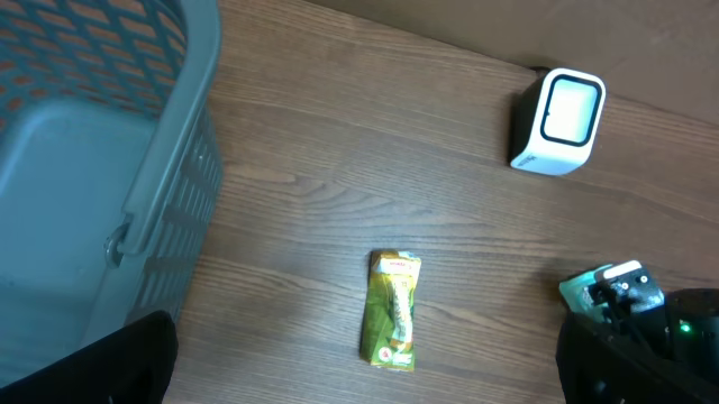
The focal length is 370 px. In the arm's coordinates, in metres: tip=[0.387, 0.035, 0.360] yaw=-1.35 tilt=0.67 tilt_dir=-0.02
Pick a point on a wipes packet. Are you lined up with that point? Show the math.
Wipes packet: pixel (388, 329)
Going straight down, the gripper lands at: (304, 286)
Offset right in the picture ≈ 0.095 m
Offset up in the picture ≈ -0.046 m
Picture right, in the arm's axes = (cos(yaw), sin(yaw)) = (cos(-1.35), sin(-1.35)) = (0.219, -0.976)
Picture up, in the arm's axes = (-sin(yaw), cos(yaw)) = (0.976, 0.219)
Move = offset right × picture right + offset up × picture up = 0.095 × (0.219, -0.976) + (-0.046) × (0.976, 0.219) = (-0.024, -0.103) m
Goal = tip + move = (0.387, 0.035) + (-0.024, -0.103) = (0.363, -0.068) m
Distance to move = √((-0.024)² + (-0.103)²) = 0.106 m
Lined up (within 0.02 m)? 0.106 ≥ 0.02, so no
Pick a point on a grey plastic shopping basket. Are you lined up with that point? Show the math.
Grey plastic shopping basket: pixel (110, 164)
Going straight down, the gripper lands at: (304, 286)
Offset right in the picture ≈ -0.231 m
Offset up in the picture ≈ 0.139 m
Picture right, in the arm's axes = (cos(yaw), sin(yaw)) = (cos(-1.35), sin(-1.35)) = (0.219, -0.976)
Picture up, in the arm's axes = (-sin(yaw), cos(yaw)) = (0.976, 0.219)
Move = offset right × picture right + offset up × picture up = -0.231 × (0.219, -0.976) + 0.139 × (0.976, 0.219) = (0.085, 0.256) m
Goal = tip + move = (0.387, 0.035) + (0.085, 0.256) = (0.472, 0.291) m
Distance to move = √(0.085² + 0.256²) = 0.270 m
Lined up (within 0.02 m)? 0.270 ≥ 0.02, so no
